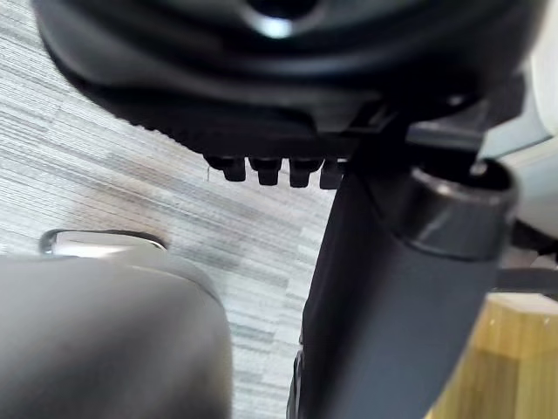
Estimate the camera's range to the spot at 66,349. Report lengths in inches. 3.2 in, roughly.
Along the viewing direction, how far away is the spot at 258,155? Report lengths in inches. Maybe 2.6 in.
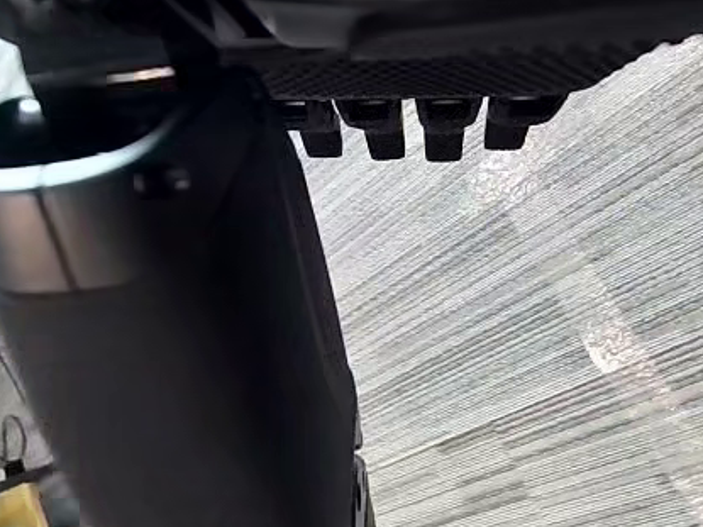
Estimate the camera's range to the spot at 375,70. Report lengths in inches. 2.4 in, roughly.
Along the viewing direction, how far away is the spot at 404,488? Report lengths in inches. Maybe 30.7 in.
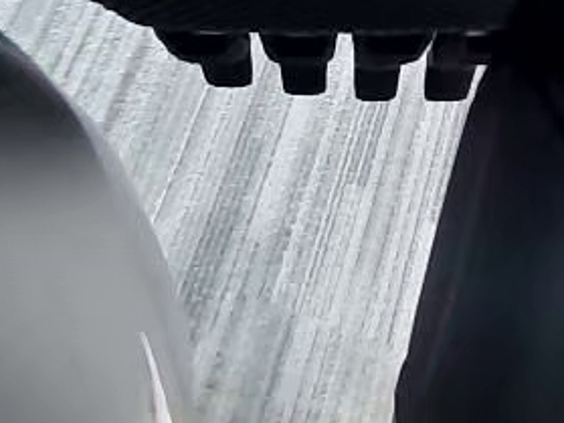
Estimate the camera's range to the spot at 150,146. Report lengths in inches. 22.3 in, roughly.
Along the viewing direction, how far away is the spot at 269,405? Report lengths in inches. Maybe 22.7 in.
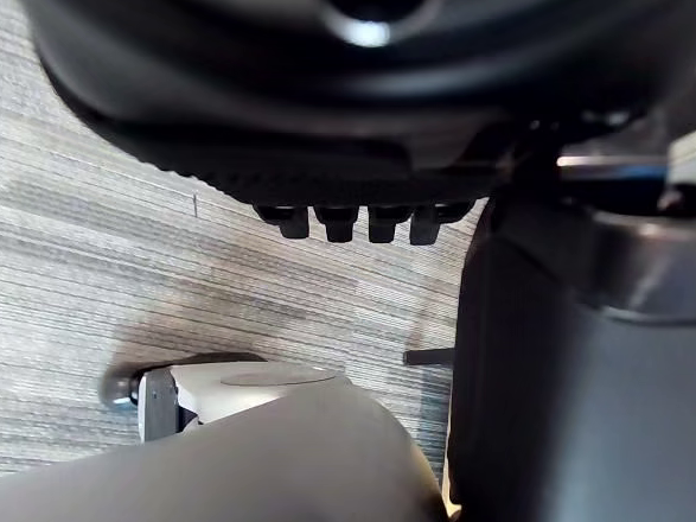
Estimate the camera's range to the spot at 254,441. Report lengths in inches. 3.2 in, roughly.
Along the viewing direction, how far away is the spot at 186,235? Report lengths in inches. Maybe 17.8 in.
